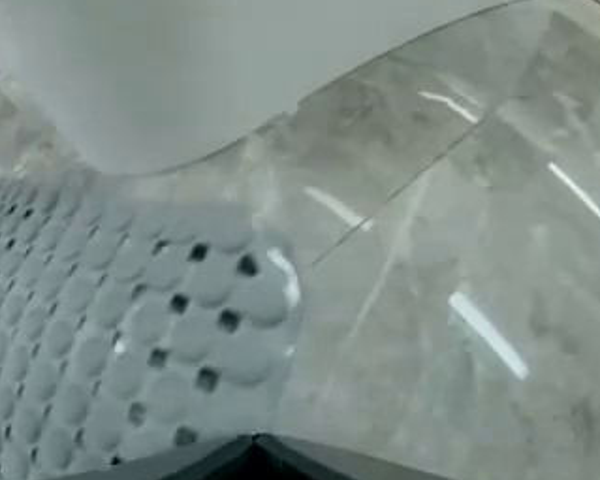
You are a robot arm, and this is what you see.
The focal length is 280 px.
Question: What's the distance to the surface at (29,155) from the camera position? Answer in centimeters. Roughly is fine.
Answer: 24

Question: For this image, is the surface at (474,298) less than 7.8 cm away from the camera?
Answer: no

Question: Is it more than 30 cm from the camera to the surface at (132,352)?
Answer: no

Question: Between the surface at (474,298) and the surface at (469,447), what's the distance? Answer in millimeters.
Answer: 76

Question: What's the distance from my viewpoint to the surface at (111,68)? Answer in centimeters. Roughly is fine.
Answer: 12

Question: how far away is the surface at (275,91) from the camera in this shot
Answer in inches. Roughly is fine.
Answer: 7

